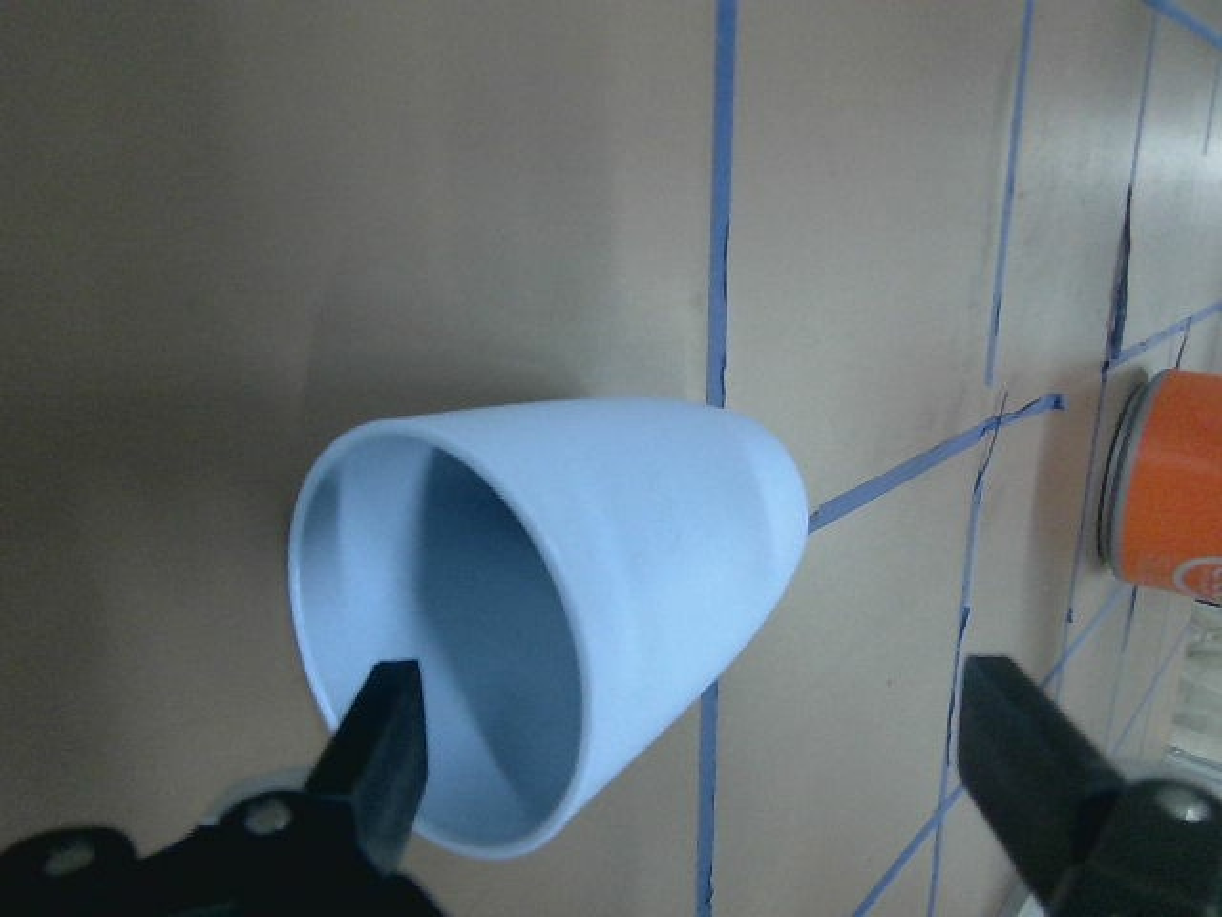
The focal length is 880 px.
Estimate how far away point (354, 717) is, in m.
0.12
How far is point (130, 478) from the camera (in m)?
0.14
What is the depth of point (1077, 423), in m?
0.60
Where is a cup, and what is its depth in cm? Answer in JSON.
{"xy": [575, 562], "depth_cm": 14.7}
